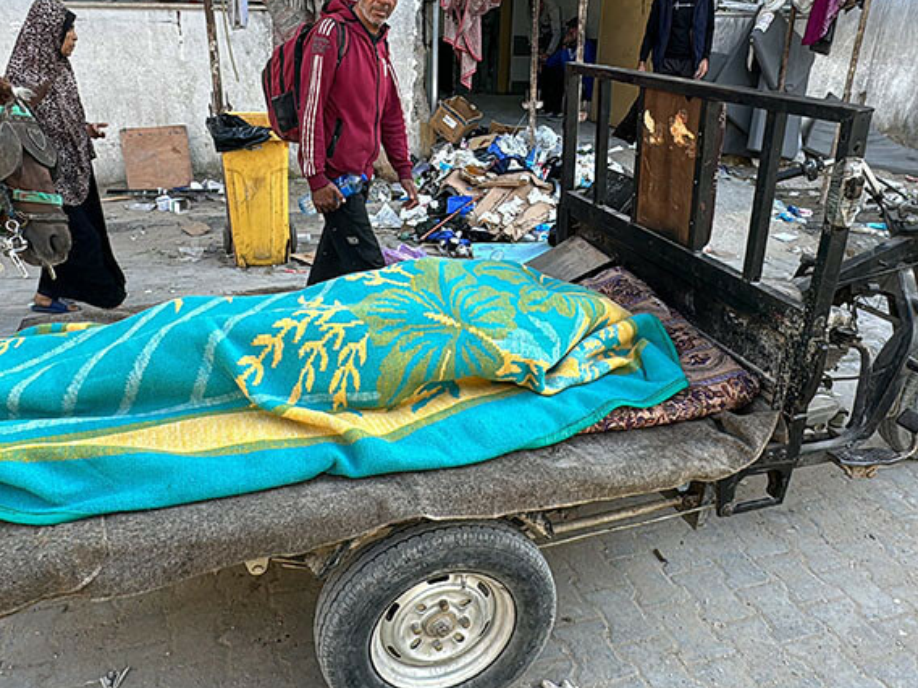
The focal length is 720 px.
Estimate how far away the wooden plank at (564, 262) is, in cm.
328.7
